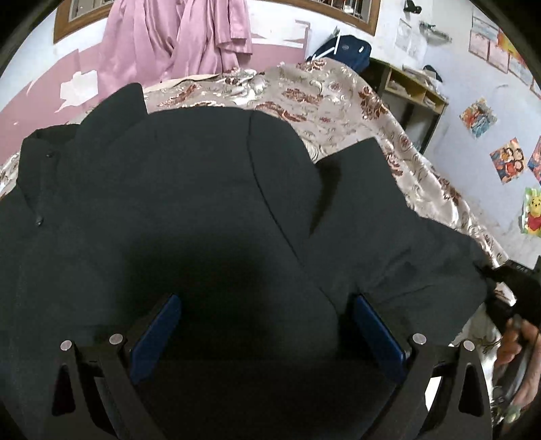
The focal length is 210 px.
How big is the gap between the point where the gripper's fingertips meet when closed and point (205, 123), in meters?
0.144

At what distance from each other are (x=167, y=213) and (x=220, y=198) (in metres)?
0.035

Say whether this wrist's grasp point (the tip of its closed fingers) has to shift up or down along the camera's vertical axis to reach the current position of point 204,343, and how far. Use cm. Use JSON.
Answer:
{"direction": "down", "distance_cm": 2.0}

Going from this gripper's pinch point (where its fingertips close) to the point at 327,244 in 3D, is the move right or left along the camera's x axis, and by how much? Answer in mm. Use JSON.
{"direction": "right", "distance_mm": 36}

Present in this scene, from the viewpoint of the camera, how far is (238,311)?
0.330ft

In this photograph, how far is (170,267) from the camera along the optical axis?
10.7 centimetres

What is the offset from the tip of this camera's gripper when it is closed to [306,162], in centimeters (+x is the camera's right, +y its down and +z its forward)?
(3.0, -8.9, 1.6)

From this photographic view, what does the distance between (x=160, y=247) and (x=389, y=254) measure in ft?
0.464

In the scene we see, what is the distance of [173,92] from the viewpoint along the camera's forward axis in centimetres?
50.2

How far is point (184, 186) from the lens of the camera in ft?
0.411

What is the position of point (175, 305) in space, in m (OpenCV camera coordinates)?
(-0.047, 0.036, 0.096)

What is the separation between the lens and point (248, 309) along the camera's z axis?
0.101m

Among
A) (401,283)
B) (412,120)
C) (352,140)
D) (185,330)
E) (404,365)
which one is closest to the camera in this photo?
(404,365)

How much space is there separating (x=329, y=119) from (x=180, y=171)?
56.6 cm

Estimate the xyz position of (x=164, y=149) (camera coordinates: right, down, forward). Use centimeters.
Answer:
(-8.0, -6.7, 13.8)

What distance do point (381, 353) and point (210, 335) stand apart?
82mm

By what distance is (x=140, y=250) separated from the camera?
0.351ft

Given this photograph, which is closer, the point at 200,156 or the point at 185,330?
the point at 185,330

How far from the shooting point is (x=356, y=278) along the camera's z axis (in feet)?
0.373

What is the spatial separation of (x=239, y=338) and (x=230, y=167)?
0.106 meters

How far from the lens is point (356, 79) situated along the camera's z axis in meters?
0.569

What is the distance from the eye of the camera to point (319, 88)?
0.650 meters

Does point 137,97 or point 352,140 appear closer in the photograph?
point 137,97

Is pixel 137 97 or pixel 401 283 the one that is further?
pixel 137 97

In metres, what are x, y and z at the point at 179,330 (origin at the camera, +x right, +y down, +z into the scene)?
(-0.047, 0.050, 0.096)

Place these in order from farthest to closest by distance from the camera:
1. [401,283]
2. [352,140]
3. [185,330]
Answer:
1. [352,140]
2. [401,283]
3. [185,330]

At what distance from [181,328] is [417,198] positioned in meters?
0.475
